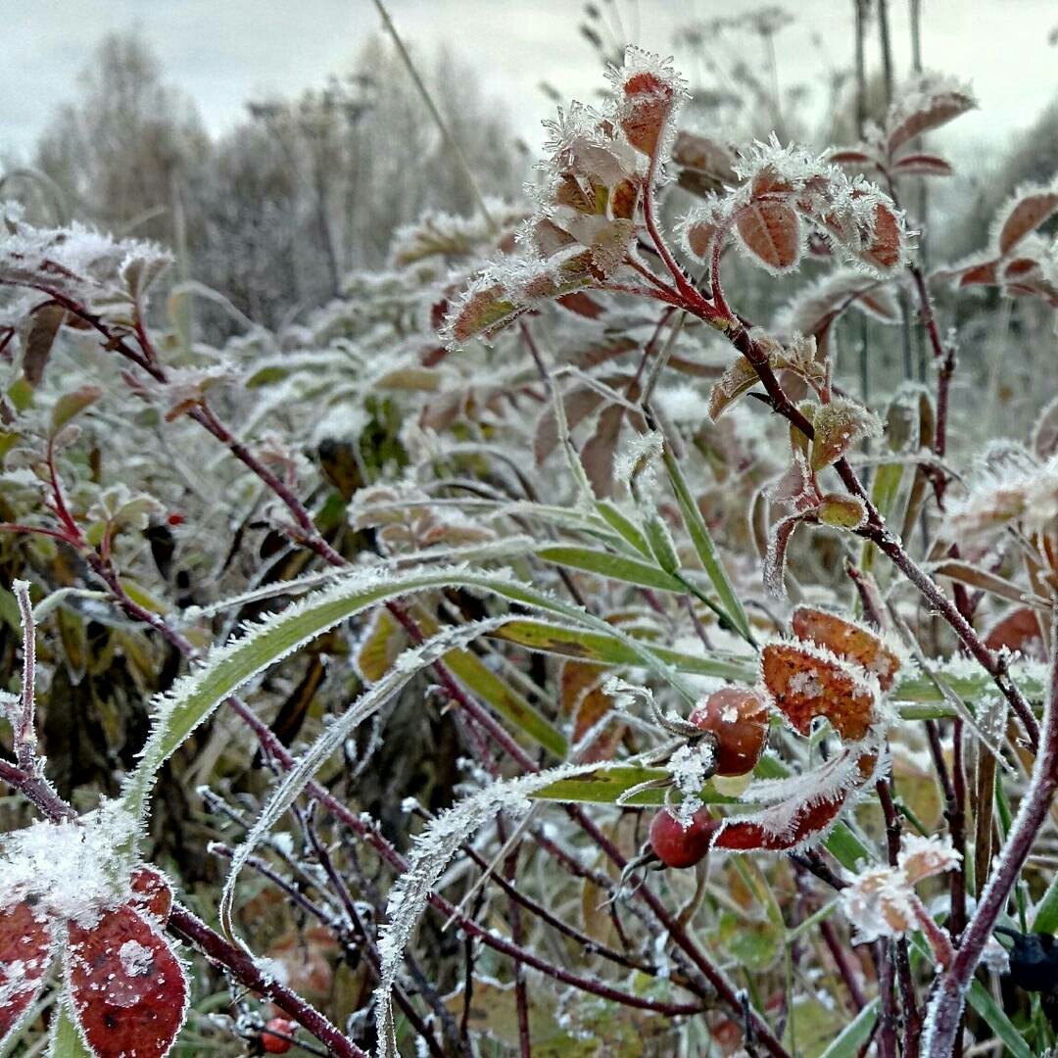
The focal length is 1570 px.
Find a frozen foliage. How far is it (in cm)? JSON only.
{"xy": [341, 737], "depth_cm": 32.1}
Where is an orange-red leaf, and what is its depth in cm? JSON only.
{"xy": [784, 839], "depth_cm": 30.3}
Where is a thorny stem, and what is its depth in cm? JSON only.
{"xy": [448, 684], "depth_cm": 45.1}
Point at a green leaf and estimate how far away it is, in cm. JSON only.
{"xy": [613, 649], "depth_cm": 39.8}
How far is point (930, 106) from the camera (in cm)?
47.2
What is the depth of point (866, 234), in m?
0.289
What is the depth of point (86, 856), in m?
0.287
